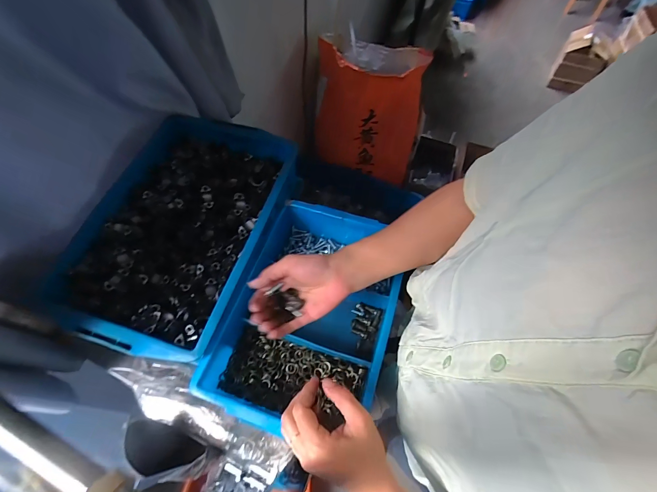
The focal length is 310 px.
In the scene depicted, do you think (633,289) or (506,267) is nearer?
(633,289)

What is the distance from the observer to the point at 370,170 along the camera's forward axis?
4.740 feet

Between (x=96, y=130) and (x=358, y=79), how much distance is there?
2.759ft

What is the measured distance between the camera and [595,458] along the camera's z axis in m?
0.16

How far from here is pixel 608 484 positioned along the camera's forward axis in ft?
0.49

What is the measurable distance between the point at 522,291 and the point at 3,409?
34.3cm

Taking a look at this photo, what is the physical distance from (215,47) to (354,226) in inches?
22.05

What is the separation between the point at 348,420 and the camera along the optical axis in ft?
1.05

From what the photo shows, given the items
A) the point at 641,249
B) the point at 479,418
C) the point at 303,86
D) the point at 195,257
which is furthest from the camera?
the point at 303,86

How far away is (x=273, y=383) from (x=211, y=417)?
110mm

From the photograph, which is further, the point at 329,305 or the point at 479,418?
the point at 329,305

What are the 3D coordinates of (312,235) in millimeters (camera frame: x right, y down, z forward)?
(-32, -21, 621)

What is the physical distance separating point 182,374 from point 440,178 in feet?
5.21

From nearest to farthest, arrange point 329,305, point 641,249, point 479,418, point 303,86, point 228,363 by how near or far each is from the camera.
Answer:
point 641,249, point 479,418, point 329,305, point 228,363, point 303,86

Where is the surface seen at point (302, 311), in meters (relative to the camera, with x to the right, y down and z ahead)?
(-0.033, 0.085, 0.399)

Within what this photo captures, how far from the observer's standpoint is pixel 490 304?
0.23m

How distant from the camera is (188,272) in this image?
21.29 inches

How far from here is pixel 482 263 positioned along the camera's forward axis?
25.1cm

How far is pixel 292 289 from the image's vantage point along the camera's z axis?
0.41 m

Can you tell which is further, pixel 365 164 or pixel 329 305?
pixel 365 164

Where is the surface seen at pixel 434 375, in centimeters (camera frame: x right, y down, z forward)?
(10.2, 12.5, 29.9)

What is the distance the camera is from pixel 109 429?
391 mm

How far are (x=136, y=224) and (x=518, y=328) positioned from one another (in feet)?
1.88
